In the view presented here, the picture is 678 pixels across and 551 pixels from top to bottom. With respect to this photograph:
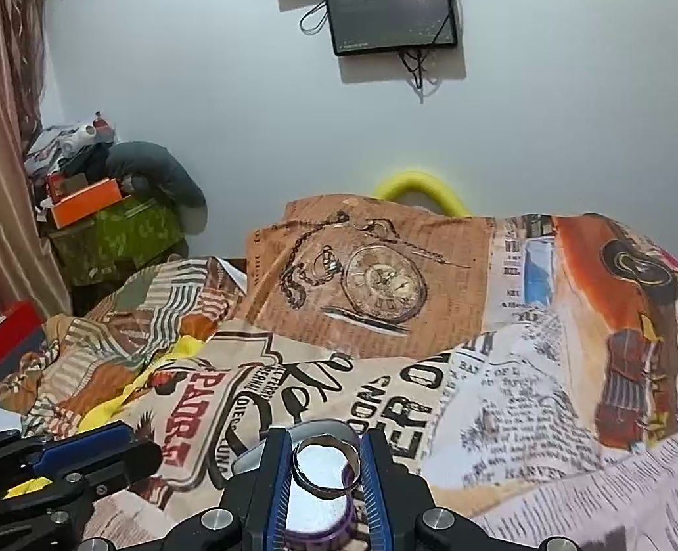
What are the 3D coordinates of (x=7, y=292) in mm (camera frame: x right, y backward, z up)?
(-1431, -1334, -5)

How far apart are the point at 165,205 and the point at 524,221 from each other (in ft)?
4.776

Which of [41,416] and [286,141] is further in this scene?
[286,141]

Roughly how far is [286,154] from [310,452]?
1.361m

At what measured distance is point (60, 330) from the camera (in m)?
0.863

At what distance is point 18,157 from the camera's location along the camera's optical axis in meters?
1.339

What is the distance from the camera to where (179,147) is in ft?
5.308

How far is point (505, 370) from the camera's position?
367 mm

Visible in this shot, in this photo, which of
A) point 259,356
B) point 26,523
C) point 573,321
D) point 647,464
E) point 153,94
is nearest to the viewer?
point 26,523

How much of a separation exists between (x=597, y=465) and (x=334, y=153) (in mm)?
1353

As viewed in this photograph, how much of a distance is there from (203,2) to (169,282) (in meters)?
1.129

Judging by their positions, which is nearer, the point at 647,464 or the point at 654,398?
the point at 647,464

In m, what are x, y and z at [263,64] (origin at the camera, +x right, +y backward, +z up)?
(-0.265, -1.347, 0.797)

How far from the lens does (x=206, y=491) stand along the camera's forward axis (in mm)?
290

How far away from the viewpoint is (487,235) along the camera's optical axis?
74.5 cm

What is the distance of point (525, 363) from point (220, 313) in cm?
76.8

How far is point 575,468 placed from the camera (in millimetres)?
237

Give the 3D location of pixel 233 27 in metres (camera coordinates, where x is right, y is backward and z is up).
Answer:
(-0.376, -1.302, 0.961)

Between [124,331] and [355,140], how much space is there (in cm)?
98.0

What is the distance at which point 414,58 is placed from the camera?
118.7cm

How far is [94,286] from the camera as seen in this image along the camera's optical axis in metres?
1.539

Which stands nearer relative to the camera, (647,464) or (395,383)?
(647,464)

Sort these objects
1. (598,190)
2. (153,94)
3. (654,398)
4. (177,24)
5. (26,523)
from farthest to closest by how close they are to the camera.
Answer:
1. (153,94)
2. (177,24)
3. (598,190)
4. (654,398)
5. (26,523)
